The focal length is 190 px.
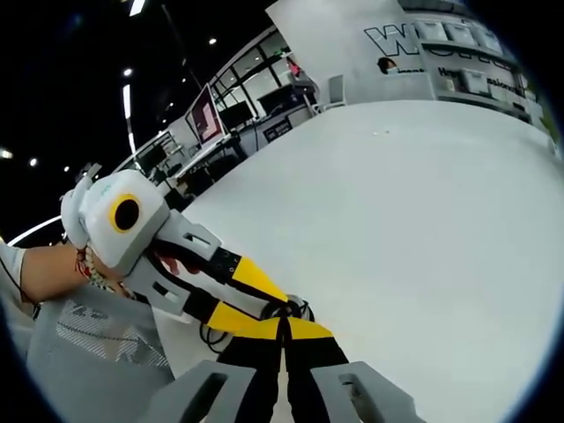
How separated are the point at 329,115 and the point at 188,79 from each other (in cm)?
426.6

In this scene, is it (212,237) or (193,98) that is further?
(193,98)

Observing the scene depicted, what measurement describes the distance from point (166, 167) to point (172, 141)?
1550 millimetres

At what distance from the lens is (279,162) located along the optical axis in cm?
46.9

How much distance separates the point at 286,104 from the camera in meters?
2.119

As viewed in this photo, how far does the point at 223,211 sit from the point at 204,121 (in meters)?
0.557

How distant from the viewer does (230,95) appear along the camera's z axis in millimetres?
3427

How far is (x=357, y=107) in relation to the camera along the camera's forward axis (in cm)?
73.0

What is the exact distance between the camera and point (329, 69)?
1553mm

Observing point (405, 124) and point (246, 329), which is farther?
point (405, 124)

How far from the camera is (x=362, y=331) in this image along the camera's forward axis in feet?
0.373

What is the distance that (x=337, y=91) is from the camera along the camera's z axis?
1633 millimetres

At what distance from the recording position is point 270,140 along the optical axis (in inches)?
77.96

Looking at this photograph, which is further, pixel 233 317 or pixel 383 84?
pixel 383 84

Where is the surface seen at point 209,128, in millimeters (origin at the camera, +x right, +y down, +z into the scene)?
(-315, -415, 669)

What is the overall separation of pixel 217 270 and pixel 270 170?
0.361 metres

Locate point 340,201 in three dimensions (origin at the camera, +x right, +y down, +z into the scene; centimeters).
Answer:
(7.7, -3.3, 24.2)

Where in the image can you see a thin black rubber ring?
(301, 309)
